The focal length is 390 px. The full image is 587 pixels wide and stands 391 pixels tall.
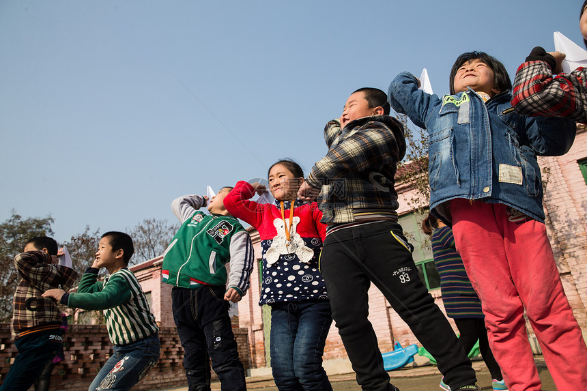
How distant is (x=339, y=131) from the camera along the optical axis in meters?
2.77

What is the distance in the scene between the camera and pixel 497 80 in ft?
8.24

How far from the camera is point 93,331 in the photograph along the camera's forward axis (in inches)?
323

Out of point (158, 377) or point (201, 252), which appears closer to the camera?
point (201, 252)

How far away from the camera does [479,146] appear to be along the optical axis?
7.06ft

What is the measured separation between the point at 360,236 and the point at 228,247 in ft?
5.64

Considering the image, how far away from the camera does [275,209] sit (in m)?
3.27

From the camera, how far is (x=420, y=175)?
28.7ft

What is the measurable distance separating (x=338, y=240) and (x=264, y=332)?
10.6 metres

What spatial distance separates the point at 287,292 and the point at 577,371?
1.67 metres

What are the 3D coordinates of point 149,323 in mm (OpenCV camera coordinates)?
(-1249, 1110, 3377)

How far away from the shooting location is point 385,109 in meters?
2.73

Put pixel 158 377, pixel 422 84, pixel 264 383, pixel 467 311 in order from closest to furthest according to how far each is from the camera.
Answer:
pixel 422 84 < pixel 467 311 < pixel 264 383 < pixel 158 377

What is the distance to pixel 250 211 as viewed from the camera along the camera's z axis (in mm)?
3365

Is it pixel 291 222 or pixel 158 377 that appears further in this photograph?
pixel 158 377

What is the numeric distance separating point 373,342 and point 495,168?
3.71 feet

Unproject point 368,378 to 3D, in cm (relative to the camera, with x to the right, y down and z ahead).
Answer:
(37, 90, 192)

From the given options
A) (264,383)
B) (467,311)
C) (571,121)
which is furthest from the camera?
(264,383)

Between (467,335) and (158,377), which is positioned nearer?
(467,335)

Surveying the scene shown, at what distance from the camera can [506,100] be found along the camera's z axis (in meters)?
2.38

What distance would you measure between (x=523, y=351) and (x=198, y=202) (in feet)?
11.2

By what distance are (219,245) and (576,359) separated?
104 inches

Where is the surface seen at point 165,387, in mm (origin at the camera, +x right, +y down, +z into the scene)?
(-3042, 4576, 9281)
